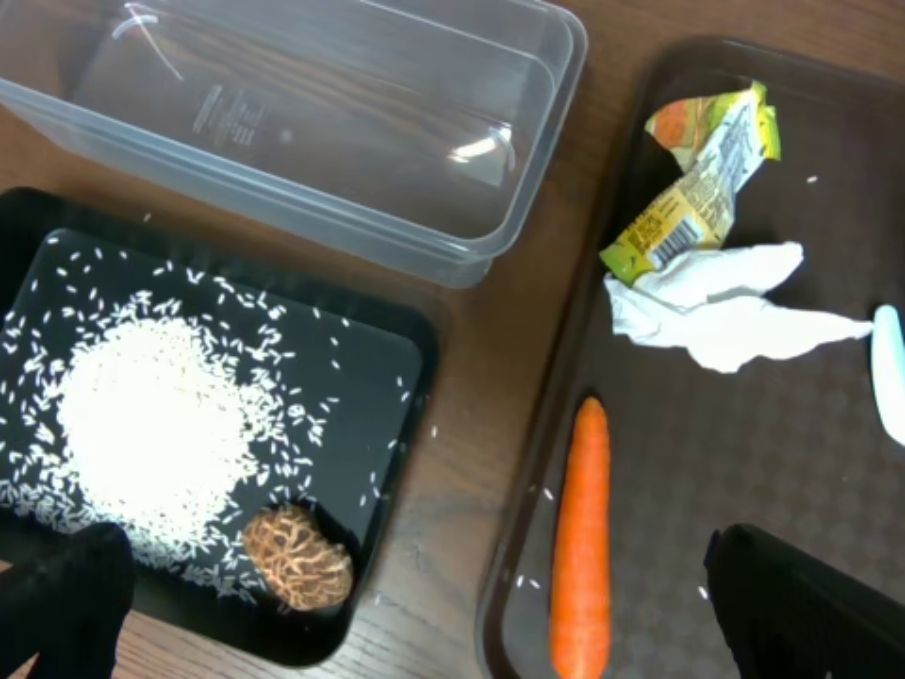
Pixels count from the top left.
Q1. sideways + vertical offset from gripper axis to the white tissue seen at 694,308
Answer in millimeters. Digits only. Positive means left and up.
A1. -144, -56

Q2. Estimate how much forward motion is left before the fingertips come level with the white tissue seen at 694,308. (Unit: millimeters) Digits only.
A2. 231

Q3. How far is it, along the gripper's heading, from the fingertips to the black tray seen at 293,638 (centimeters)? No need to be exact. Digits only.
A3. 15

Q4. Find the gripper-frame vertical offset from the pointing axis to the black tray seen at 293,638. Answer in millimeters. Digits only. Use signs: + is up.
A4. -210

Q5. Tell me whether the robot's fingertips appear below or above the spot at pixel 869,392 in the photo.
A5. below

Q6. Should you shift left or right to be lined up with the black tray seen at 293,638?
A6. left

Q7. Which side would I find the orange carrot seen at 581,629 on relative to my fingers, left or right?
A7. right

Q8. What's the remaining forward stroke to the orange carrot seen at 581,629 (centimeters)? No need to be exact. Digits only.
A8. 14

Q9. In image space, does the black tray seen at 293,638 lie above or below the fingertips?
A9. below

